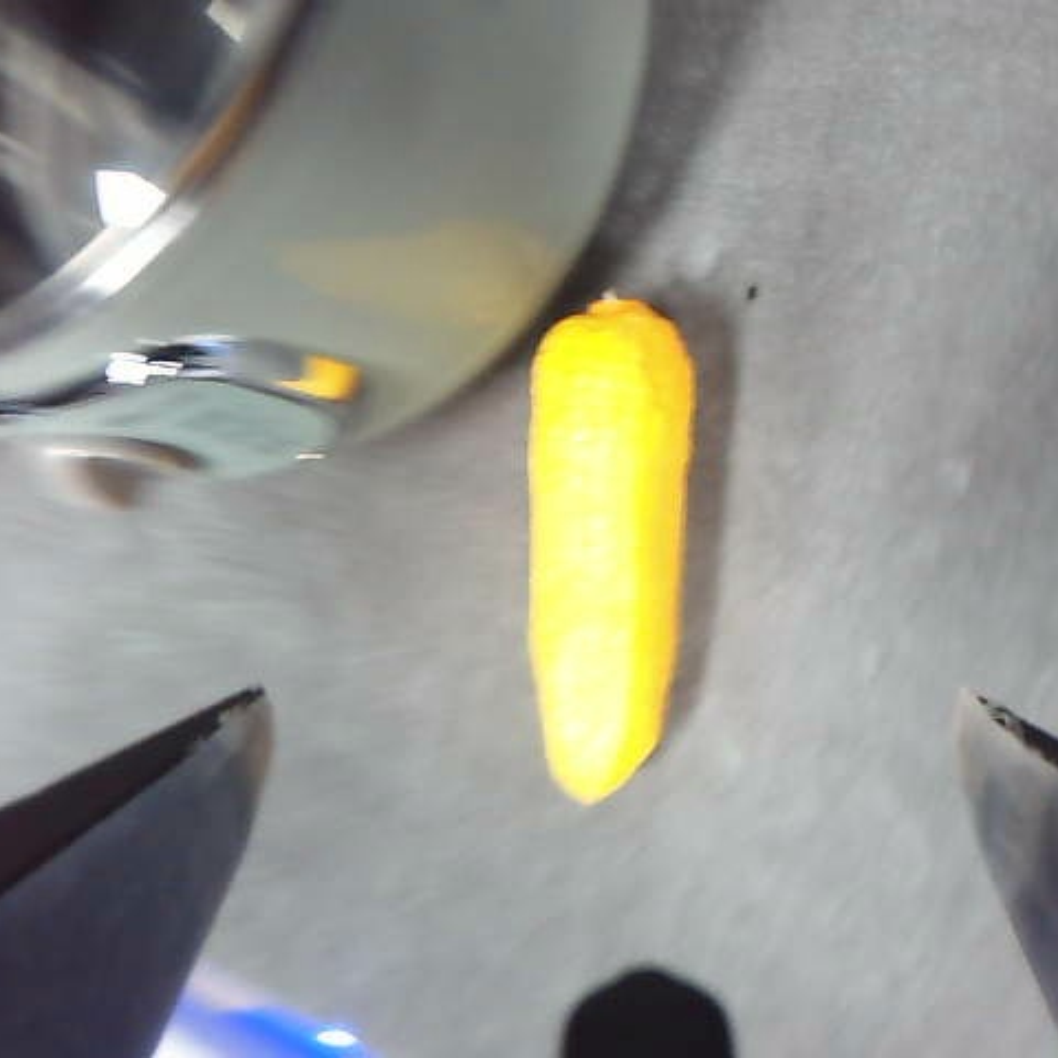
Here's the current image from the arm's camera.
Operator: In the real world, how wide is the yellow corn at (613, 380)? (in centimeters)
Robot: 4.2 cm or so.
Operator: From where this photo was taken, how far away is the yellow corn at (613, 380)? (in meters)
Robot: Somewhere near 0.262 m.
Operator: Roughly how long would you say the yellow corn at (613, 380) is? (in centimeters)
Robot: Roughly 13.7 cm at its longest.
